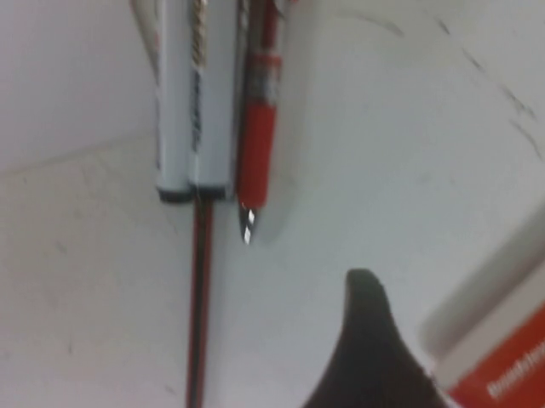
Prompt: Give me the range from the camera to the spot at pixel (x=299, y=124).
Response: approx. 21.0 centimeters

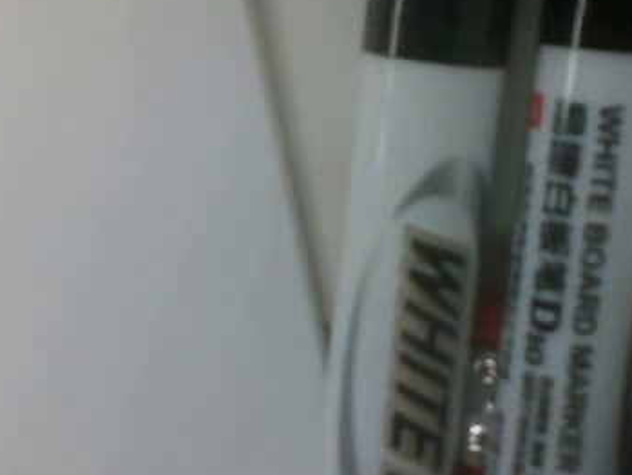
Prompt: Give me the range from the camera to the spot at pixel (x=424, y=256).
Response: approx. 9.8 centimeters

